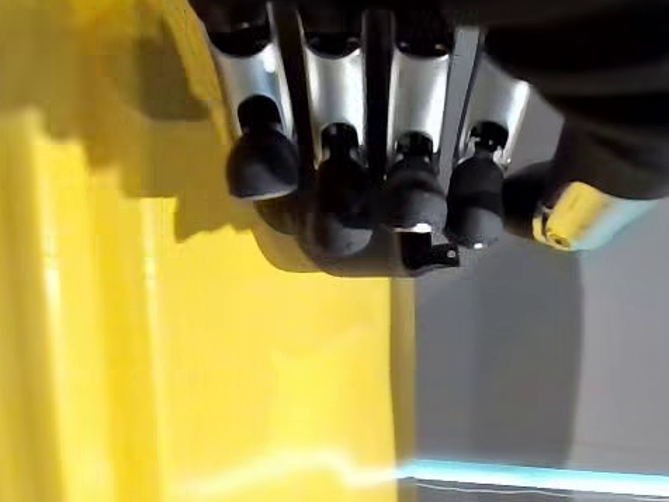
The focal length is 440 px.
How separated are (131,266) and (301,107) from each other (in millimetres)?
55

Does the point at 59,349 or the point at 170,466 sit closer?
the point at 59,349

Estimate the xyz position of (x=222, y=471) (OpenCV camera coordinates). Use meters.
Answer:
(-0.036, 0.071, 0.141)

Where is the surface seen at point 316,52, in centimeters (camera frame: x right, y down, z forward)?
(-0.3, -3.7, 8.6)

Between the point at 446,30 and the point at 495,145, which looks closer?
the point at 446,30

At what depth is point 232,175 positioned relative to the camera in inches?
3.71

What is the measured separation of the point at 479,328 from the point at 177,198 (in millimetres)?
701

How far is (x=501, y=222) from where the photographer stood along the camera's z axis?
0.099 meters

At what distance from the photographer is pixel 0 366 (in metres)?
0.093

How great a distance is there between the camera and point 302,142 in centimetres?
10.4

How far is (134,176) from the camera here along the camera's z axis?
0.367 feet

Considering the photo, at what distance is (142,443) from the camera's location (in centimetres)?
11.1

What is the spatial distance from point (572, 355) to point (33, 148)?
79.2 centimetres

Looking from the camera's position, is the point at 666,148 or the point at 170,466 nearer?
the point at 666,148

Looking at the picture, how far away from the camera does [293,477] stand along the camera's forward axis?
0.617ft

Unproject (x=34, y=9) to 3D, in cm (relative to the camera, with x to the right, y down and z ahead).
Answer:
(-5.8, -4.6, 9.4)

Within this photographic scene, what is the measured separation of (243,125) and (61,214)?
4.1 centimetres

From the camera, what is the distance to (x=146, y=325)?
0.114m

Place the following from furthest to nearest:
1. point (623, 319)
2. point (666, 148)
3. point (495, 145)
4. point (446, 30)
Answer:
point (623, 319), point (495, 145), point (446, 30), point (666, 148)

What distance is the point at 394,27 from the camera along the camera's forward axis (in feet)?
0.264

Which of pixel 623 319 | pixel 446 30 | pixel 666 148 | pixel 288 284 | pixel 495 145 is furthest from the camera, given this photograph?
pixel 623 319

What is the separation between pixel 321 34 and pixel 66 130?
5.6cm

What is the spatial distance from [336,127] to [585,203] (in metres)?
0.053
